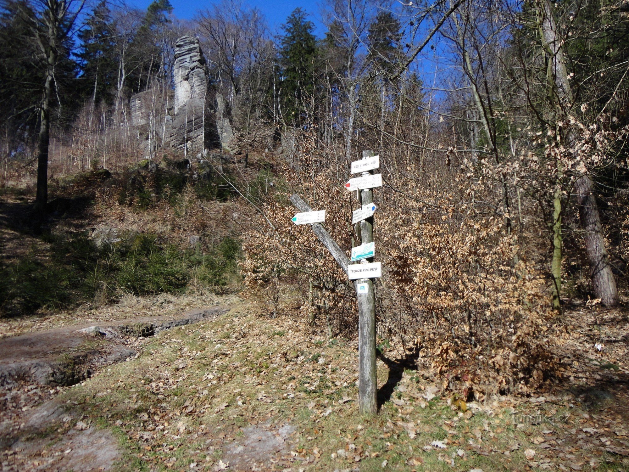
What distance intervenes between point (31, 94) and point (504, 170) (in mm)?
21760

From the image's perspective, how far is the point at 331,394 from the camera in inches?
231

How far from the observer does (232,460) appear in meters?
4.67

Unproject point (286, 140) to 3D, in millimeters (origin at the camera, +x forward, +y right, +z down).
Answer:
(9047, -609, -2087)

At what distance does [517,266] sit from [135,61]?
40036mm

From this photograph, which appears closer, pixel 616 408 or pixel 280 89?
pixel 616 408

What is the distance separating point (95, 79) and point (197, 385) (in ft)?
93.9

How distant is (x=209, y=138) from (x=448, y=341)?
2847 centimetres

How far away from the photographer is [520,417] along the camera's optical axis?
460 centimetres

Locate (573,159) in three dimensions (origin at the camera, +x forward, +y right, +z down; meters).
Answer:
(6.46, 4.04, -1.20)

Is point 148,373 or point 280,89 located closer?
point 148,373

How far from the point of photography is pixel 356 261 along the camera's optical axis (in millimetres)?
5375

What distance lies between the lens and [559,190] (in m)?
7.13

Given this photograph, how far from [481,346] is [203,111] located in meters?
28.2

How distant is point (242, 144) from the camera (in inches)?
812

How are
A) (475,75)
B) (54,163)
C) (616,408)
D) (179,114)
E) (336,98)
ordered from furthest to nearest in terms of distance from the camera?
(179,114) > (54,163) > (336,98) > (475,75) > (616,408)

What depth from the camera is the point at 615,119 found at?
6.24 m

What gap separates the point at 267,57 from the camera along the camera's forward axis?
25.3 meters

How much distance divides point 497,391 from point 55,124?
2054cm

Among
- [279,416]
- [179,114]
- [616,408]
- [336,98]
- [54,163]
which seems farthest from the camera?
[179,114]

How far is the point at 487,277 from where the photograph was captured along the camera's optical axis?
493 cm

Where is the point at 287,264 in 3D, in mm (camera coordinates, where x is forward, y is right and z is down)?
(8164, -531, 555)
